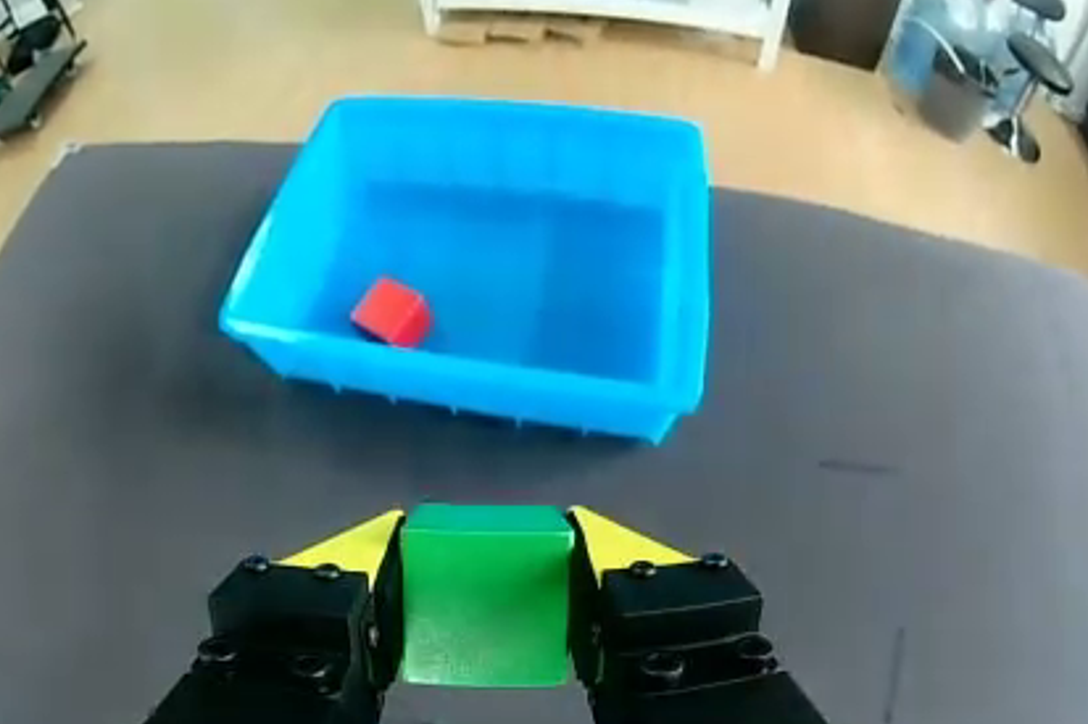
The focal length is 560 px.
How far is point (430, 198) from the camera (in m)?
0.362
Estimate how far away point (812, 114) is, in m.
1.379
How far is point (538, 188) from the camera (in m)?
0.348
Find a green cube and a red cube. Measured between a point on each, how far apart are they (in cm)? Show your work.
Green cube: pixel (483, 596), depth ≈ 9.7 cm
Red cube: pixel (388, 311), depth ≈ 29.1 cm
Offset in the image plane ≈ 8.1 cm
Depth offset = 29.1 - 9.7 = 19.4 cm
Total distance = sqrt(offset in the image plane^2 + depth offset^2) = sqrt(8.1^2 + 19.4^2) = 21.0 cm
